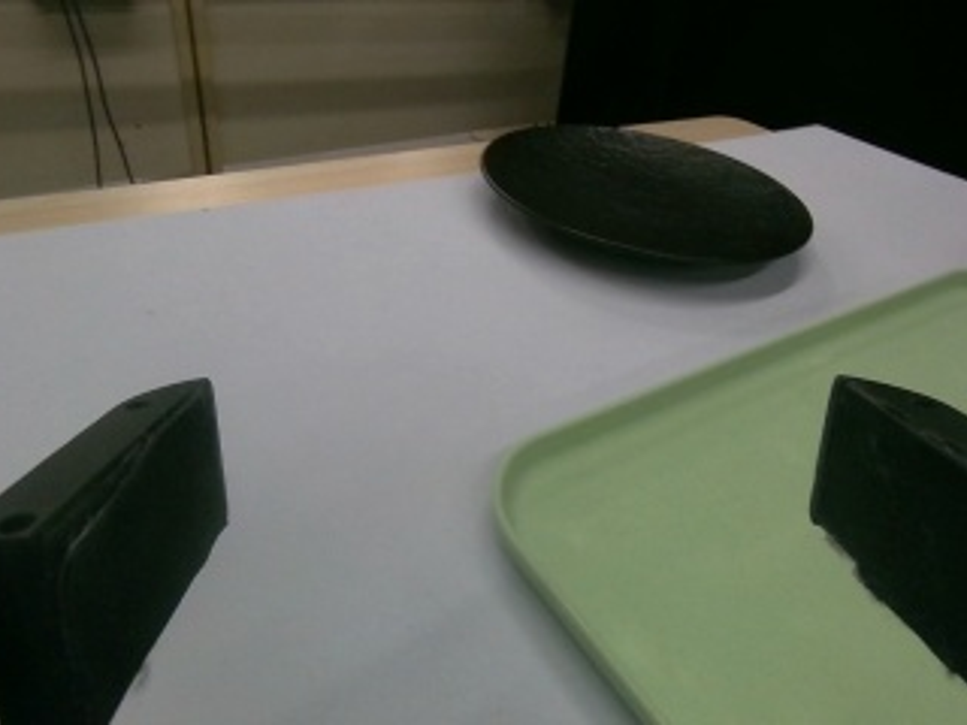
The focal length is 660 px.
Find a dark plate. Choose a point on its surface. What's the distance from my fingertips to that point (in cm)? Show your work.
Where the fingertips would meet: at (509, 406), depth ≈ 11.4 cm
Dark plate: at (639, 191), depth ≈ 44.3 cm
Forward = object depth - fingertip depth = 44.3 - 11.4 = 32.9 cm
Right of the fingertips ≈ 11.6 cm
Down from the fingertips ≈ -12.3 cm
Straight-line distance = √(forward² + right² + down²) = √(32.9² + 11.6² + (-12.3)²) = 37.0 cm
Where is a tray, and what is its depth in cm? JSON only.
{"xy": [705, 593], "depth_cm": 20.1}
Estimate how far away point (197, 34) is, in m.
1.34
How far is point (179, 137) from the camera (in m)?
1.42
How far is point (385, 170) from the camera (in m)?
0.51
